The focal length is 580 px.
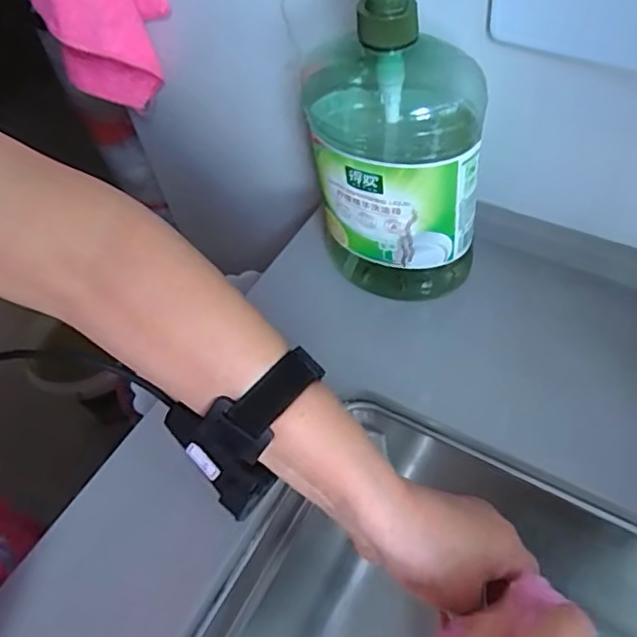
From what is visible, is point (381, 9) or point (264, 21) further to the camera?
point (264, 21)

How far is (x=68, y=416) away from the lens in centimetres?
151.8

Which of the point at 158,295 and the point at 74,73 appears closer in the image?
the point at 158,295

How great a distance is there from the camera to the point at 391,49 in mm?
312

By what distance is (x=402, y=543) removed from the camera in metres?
0.311

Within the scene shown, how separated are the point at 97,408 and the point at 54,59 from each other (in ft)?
2.872

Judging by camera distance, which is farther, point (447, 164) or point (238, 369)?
point (447, 164)

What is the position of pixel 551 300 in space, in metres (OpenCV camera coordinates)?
(0.190, -0.016, 0.459)

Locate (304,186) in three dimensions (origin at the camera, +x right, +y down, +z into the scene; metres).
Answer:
(-0.014, -0.140, 0.596)

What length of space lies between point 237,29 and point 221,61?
53 mm

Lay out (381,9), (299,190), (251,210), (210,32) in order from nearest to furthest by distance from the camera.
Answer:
(381,9) → (210,32) → (299,190) → (251,210)

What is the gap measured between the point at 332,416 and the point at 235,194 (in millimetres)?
411

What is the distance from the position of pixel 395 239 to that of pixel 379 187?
4.9 cm

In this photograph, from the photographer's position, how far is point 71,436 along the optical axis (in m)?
1.512

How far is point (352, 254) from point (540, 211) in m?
0.159

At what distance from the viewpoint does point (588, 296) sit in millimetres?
448

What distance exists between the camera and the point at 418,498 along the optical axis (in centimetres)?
31.9

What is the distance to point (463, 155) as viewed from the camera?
1.129 feet

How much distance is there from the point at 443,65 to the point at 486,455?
0.852ft

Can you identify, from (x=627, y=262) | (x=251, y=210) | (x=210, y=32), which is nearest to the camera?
(x=627, y=262)

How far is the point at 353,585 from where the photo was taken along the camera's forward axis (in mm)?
551

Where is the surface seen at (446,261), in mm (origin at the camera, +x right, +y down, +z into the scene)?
(96, -44, 422)

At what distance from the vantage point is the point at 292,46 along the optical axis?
45.7cm
